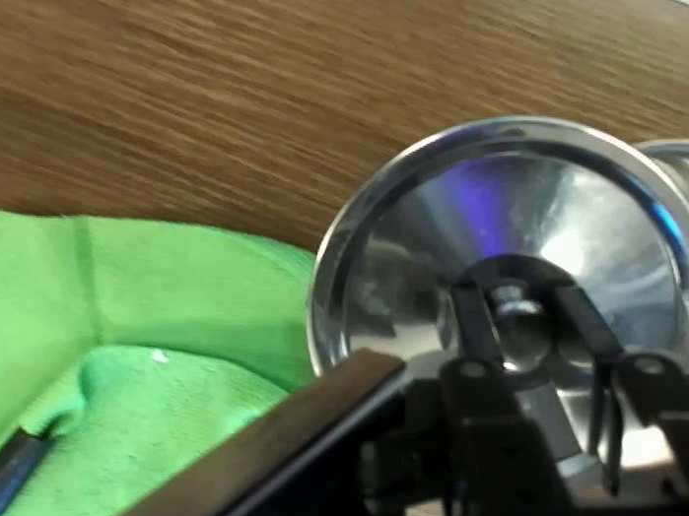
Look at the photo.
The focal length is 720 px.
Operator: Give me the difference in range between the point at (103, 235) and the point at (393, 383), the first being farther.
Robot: 16.0 centimeters
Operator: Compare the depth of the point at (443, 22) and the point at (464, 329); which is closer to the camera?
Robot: the point at (464, 329)
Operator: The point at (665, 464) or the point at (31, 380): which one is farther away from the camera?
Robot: the point at (31, 380)
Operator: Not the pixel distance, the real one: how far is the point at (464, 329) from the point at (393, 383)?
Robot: 3.0 centimeters
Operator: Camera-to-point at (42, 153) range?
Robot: 27.7 centimeters
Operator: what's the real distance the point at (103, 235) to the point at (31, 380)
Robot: 6.9 centimeters
